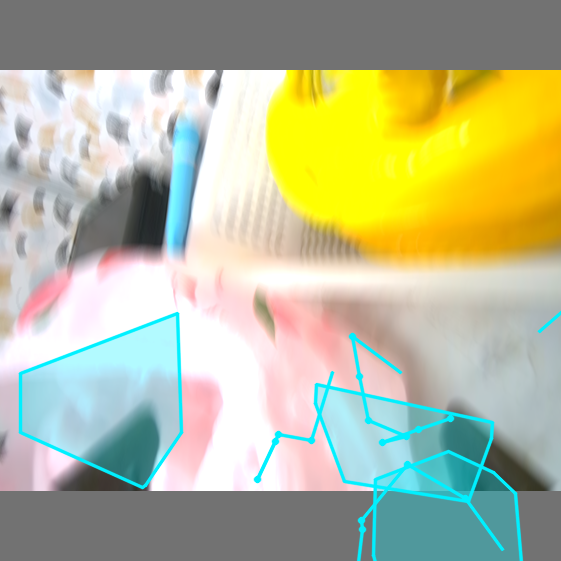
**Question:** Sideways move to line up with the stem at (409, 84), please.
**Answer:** 4.3 cm to the right

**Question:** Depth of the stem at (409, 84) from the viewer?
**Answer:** 12.0 cm

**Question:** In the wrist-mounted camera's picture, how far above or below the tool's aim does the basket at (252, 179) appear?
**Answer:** 2.3 cm up

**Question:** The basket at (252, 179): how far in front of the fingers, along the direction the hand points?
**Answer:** 23.0 cm

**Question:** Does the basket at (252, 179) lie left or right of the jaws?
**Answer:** left

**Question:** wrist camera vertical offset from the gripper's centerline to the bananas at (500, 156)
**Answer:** 6.6 cm up

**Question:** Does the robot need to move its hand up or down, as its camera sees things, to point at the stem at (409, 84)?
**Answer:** up

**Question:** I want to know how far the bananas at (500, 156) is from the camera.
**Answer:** 14.1 cm

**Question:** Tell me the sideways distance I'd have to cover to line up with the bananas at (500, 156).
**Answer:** 9.4 cm to the right

